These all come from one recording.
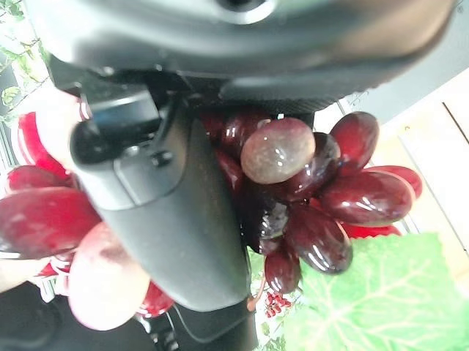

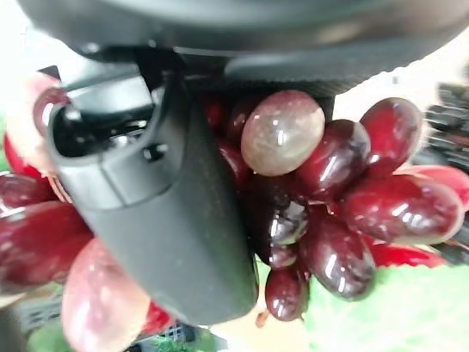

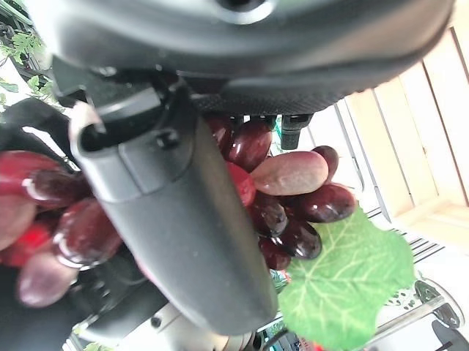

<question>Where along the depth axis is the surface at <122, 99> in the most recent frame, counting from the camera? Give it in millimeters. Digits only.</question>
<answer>51</answer>
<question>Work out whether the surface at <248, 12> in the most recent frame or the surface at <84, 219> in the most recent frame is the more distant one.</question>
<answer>surface at <84, 219> in the most recent frame</answer>
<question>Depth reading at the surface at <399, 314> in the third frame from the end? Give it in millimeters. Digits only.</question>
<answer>81</answer>
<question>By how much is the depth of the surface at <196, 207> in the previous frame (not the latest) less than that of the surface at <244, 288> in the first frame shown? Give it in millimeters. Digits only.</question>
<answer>21</answer>
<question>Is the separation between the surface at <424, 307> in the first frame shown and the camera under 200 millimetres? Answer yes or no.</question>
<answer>yes</answer>
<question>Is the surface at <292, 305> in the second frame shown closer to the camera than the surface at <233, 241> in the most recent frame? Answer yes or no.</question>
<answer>no</answer>
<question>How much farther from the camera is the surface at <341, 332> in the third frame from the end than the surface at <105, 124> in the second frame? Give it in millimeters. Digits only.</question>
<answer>30</answer>
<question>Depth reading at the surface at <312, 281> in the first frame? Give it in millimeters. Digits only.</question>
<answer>93</answer>
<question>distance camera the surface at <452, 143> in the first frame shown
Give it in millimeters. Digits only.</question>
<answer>457</answer>
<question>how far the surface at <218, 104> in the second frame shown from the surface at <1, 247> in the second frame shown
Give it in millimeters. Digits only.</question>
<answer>74</answer>
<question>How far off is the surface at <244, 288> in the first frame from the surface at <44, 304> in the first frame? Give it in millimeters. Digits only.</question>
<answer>110</answer>
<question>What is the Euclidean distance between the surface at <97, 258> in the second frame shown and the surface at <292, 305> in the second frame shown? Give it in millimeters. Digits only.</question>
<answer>69</answer>
